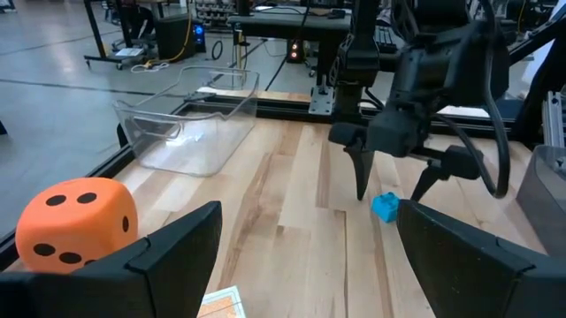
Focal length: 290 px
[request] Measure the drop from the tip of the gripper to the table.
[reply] The tips are 19.2 cm up.
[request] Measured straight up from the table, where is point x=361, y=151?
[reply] Its height is 7.4 cm.
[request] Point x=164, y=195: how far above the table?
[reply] Its height is 0.0 cm.
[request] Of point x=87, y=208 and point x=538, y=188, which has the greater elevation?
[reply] It's point x=87, y=208.
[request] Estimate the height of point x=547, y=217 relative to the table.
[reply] It's 2.8 cm up.
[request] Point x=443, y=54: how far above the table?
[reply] Its height is 20.8 cm.
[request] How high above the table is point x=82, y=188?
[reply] Its height is 8.1 cm.
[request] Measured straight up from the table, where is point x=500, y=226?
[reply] Its height is 0.0 cm.
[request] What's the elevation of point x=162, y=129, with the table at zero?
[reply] It's 7.6 cm up.
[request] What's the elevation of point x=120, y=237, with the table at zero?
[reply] It's 4.0 cm up.
